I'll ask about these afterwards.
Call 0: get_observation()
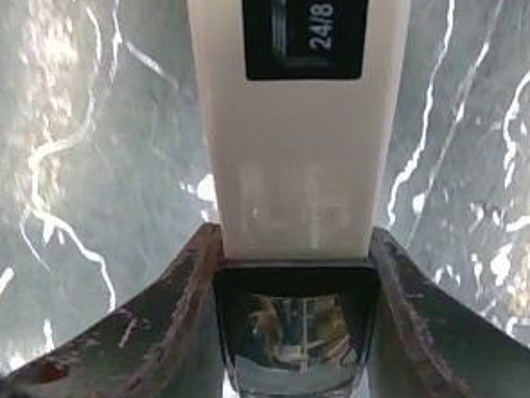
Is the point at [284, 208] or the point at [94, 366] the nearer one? The point at [94, 366]
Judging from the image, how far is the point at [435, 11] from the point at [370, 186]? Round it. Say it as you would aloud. Ten centimetres
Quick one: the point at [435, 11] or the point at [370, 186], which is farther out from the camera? The point at [435, 11]
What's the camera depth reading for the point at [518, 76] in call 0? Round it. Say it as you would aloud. Nineteen centimetres
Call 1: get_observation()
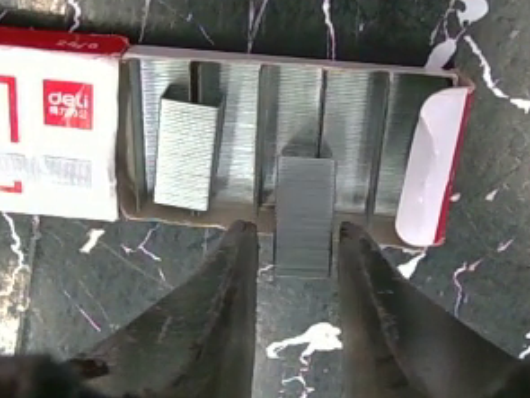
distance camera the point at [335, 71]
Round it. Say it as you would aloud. Fifteen centimetres
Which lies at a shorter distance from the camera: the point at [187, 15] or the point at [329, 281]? The point at [187, 15]
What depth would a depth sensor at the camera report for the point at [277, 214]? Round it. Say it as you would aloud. Fifteen centimetres
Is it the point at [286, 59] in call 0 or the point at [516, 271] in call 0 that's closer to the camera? The point at [286, 59] in call 0
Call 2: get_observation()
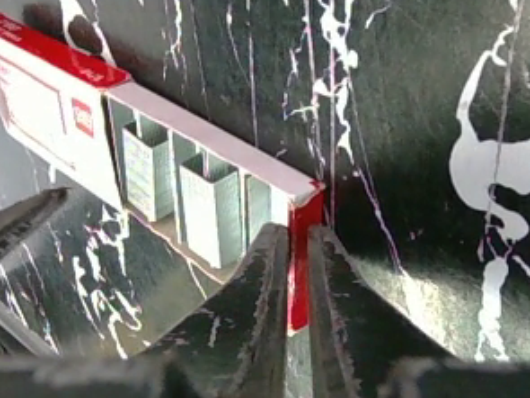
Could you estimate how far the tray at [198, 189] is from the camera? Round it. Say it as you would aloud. Seventeen centimetres
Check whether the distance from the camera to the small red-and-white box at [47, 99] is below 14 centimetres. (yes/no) No
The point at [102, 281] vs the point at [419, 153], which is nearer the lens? The point at [419, 153]
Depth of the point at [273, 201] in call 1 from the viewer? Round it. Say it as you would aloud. Sixteen centimetres
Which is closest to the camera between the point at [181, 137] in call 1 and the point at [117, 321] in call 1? The point at [181, 137] in call 1
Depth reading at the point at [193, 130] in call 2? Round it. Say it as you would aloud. Sixteen centimetres
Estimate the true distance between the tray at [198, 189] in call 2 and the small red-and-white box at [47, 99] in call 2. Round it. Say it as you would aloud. Six centimetres
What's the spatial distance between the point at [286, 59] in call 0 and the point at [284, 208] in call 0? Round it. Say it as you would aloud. Three centimetres
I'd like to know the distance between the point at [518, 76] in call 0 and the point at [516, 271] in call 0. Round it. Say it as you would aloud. Six centimetres
